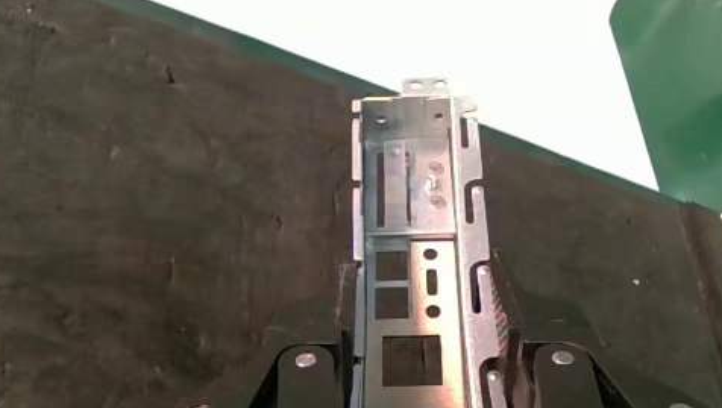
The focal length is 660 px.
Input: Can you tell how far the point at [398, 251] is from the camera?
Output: ~16.7 centimetres
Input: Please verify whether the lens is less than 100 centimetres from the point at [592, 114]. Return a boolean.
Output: true
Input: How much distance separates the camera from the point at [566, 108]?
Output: ~54.6 centimetres
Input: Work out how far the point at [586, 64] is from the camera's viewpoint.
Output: ~60.0 centimetres
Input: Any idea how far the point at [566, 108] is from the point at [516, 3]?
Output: ~10.3 centimetres
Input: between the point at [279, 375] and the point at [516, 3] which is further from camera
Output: the point at [516, 3]
